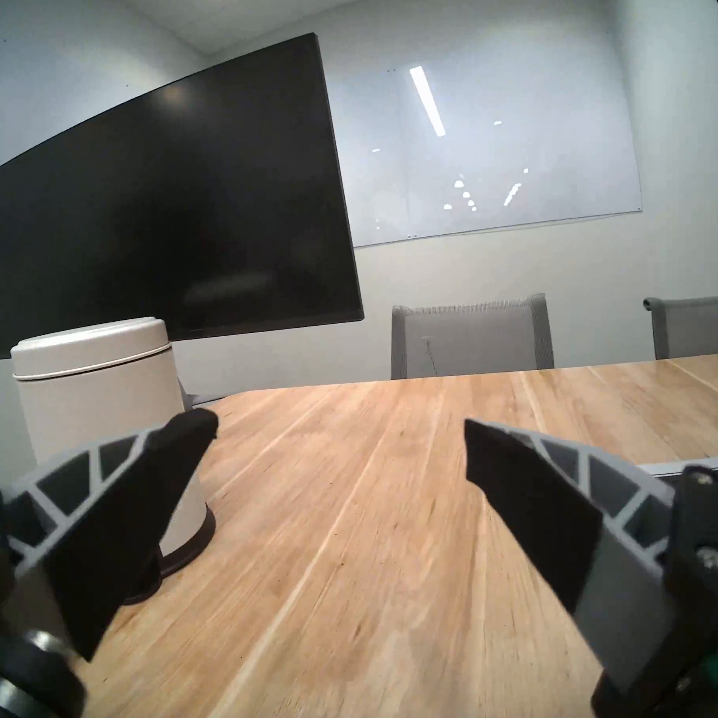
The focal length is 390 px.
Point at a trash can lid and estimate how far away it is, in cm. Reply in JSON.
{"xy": [85, 348], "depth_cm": 33.7}
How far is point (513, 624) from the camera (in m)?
0.265
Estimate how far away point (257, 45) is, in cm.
296.4
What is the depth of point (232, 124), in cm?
48.0
